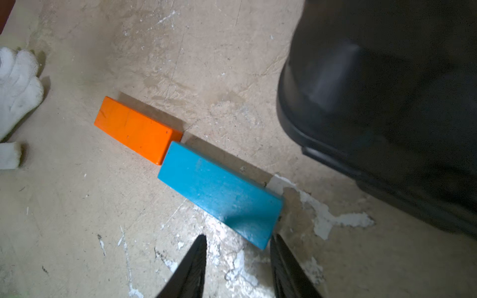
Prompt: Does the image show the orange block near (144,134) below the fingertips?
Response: No

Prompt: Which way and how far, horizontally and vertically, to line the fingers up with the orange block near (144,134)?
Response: Left 7.6 centimeters; up 3.6 centimeters

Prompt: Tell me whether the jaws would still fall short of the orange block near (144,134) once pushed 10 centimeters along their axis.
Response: No

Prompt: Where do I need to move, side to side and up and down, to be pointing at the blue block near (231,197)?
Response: Left 0.4 centimeters; up 1.5 centimeters

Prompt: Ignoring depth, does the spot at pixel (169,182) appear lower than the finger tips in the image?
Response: No

